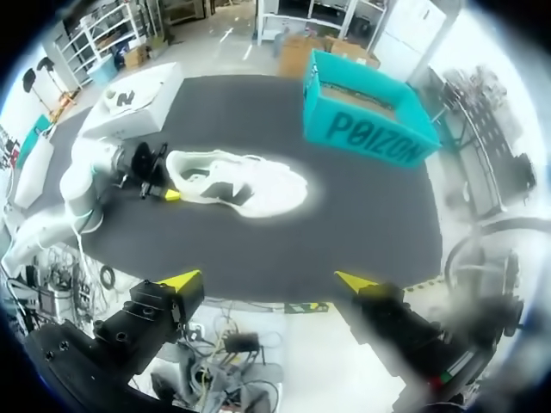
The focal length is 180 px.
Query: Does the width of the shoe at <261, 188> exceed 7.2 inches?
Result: No.
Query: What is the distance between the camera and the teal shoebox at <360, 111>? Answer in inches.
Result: 12.7 inches.
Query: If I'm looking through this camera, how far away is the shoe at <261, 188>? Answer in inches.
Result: 13.4 inches.
